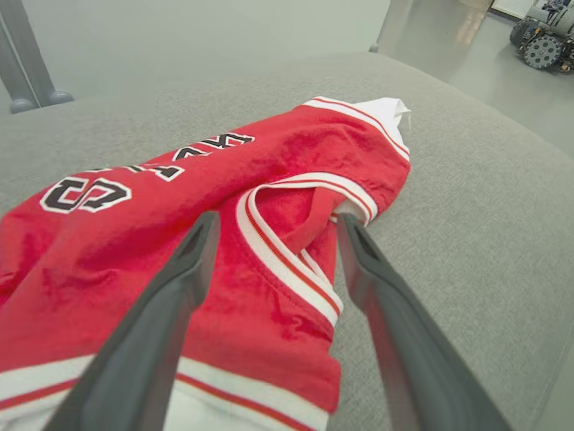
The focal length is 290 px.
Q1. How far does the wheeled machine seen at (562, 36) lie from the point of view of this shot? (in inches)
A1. 76.3 in.

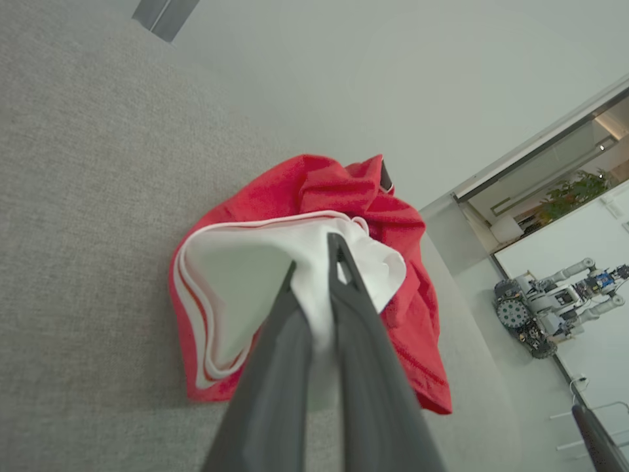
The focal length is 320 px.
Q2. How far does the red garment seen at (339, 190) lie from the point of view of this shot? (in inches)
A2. 8.4 in.

